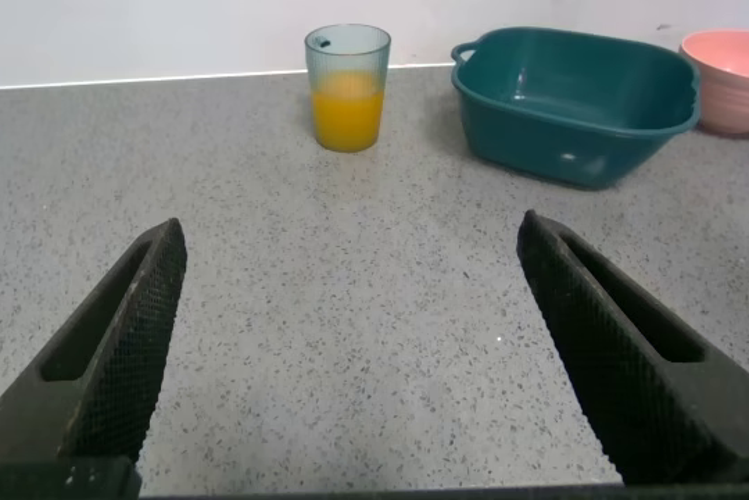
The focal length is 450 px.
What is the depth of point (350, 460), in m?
0.256
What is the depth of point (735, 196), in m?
0.409
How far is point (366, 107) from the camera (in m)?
0.451
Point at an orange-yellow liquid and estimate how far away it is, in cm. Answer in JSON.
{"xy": [347, 96], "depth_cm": 44.0}
